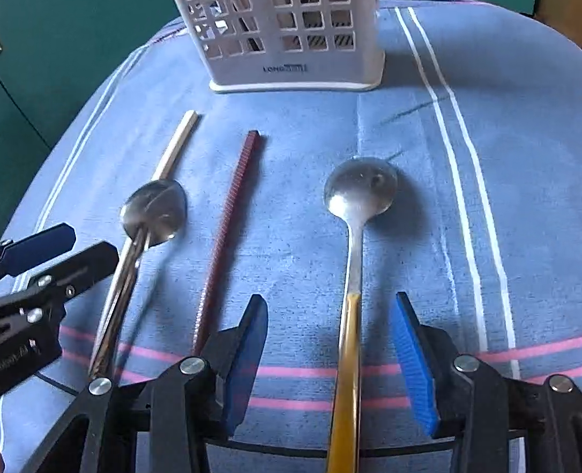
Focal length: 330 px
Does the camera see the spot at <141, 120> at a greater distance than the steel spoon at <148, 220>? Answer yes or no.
yes

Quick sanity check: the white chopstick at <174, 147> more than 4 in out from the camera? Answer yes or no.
yes

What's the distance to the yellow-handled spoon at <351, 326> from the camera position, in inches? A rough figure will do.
around 5 in

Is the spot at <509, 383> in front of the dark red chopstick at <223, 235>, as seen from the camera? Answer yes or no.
yes

